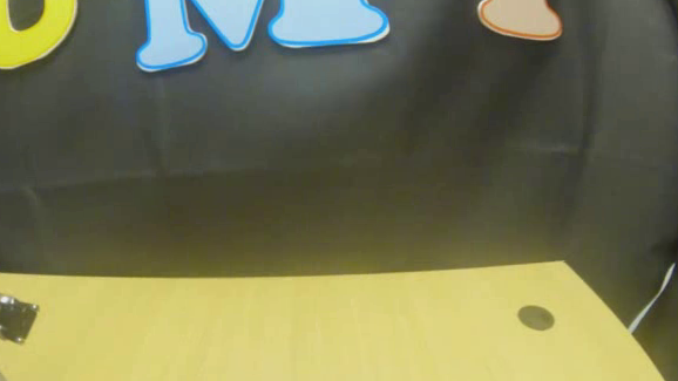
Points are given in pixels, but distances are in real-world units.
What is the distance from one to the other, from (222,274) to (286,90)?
341mm

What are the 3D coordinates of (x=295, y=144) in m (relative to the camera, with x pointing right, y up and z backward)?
(-0.057, 0.070, -0.500)

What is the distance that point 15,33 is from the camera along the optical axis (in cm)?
43.3

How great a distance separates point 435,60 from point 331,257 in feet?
1.141

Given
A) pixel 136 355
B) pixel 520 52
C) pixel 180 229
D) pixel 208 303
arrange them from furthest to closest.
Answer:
1. pixel 180 229
2. pixel 208 303
3. pixel 520 52
4. pixel 136 355

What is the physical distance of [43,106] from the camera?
479 mm

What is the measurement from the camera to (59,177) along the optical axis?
1.695 feet

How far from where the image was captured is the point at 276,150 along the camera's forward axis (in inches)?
19.83

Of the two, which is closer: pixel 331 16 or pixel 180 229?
pixel 331 16

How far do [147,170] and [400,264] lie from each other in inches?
16.42

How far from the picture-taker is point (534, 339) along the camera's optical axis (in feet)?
1.252

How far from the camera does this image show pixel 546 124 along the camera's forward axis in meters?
0.466

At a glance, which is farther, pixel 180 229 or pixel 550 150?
pixel 180 229

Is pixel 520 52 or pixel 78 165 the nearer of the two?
pixel 520 52

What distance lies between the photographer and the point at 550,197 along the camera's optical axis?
0.505m

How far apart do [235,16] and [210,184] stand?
0.276m

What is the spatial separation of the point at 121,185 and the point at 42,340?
300mm

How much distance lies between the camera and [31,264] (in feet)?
1.852

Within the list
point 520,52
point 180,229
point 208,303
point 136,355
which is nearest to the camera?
point 136,355

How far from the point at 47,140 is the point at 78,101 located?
10.2 centimetres

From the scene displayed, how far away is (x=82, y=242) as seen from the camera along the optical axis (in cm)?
55.4

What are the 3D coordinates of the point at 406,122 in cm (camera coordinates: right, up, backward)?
(9.0, 10.0, -47.8)

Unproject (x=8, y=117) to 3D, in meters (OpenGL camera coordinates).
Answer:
(-0.571, 0.182, -0.475)
